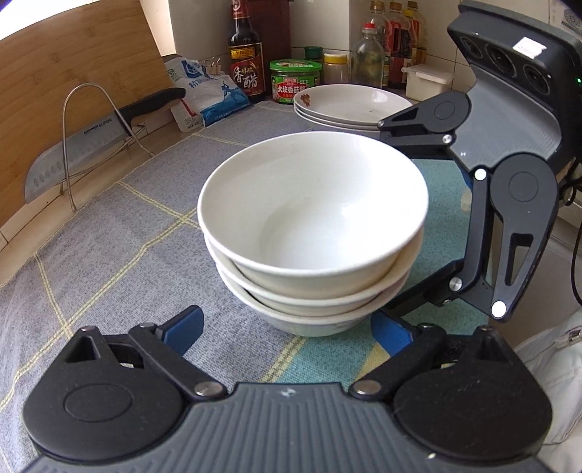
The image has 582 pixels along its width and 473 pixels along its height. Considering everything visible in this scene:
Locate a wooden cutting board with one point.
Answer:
(73,66)

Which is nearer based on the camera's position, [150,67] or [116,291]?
[116,291]

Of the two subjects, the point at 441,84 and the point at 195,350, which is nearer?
the point at 195,350

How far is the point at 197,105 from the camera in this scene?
413mm

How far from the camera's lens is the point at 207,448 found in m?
0.039

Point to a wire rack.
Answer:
(91, 109)

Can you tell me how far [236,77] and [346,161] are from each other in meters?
0.443

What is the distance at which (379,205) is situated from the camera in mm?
139

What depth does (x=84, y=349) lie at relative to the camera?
0.070 metres

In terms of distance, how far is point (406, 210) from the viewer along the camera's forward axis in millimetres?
119

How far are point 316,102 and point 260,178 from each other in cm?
32.1

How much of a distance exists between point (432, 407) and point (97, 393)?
80 mm

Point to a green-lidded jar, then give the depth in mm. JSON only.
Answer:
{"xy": [295, 80], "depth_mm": 445}

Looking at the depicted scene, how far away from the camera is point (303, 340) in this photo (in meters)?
0.166

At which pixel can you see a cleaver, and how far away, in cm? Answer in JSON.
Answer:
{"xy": [73, 160], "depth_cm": 26.7}

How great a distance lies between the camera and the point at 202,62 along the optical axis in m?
0.472

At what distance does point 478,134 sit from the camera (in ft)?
0.415

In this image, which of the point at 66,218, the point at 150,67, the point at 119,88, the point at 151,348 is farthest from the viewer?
the point at 150,67

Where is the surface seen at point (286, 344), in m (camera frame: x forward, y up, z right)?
(0.163, -0.063, -0.001)

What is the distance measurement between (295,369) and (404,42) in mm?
772

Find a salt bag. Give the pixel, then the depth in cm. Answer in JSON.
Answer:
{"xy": [207, 95], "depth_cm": 41.3}

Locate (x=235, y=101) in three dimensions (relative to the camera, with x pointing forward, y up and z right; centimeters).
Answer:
(44.0, 26.0, -9.5)

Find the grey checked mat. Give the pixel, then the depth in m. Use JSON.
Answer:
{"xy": [109, 255], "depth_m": 0.222}
